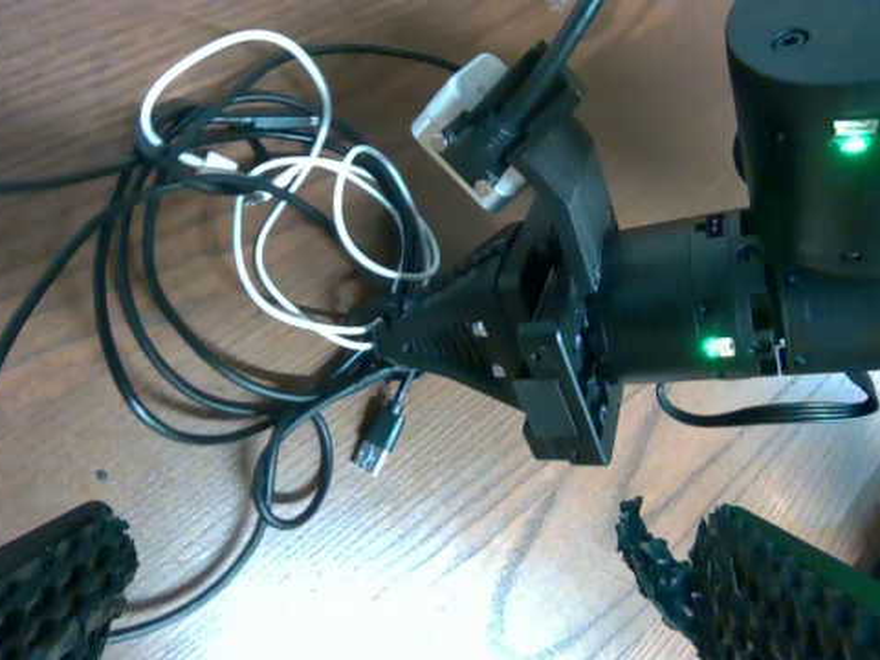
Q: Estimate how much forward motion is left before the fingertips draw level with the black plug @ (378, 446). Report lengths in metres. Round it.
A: approx. 0.16 m
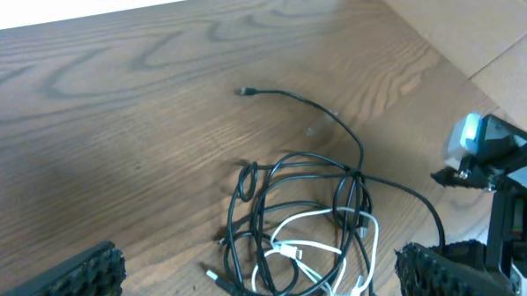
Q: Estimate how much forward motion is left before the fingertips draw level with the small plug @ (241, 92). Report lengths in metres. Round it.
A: approx. 0.35 m
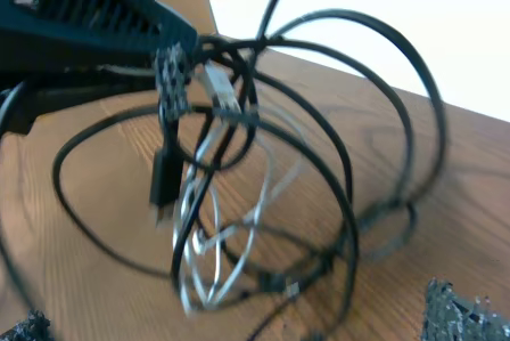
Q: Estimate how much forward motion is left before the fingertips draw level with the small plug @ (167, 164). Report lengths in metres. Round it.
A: approx. 0.07 m
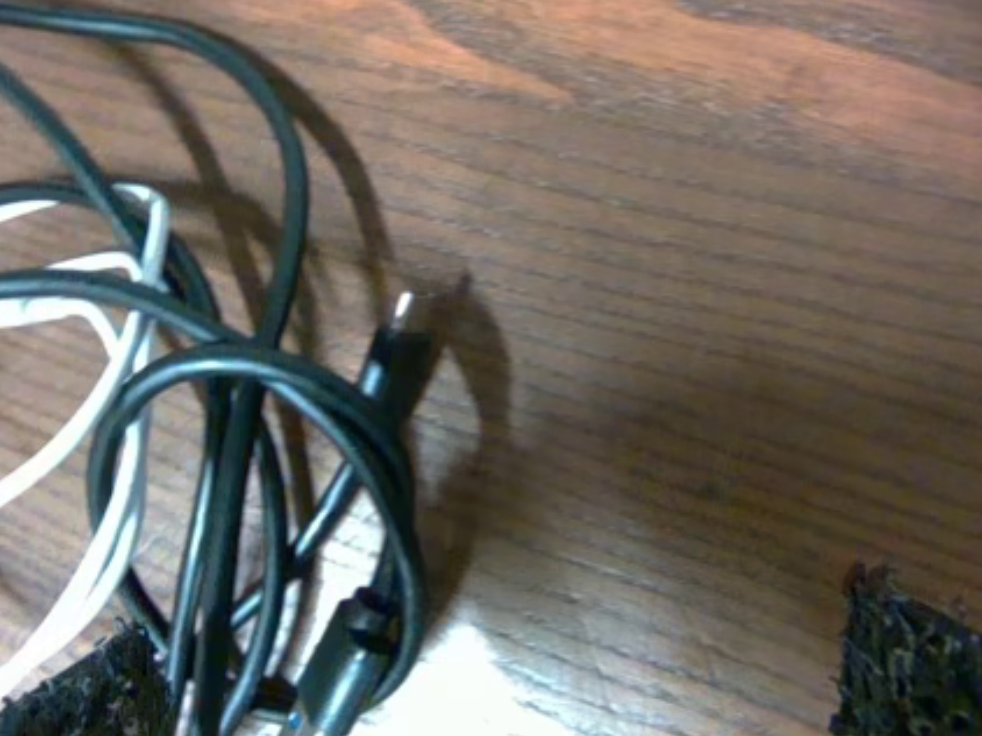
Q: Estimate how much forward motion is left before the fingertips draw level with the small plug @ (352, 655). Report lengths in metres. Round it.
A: approx. 0.02 m
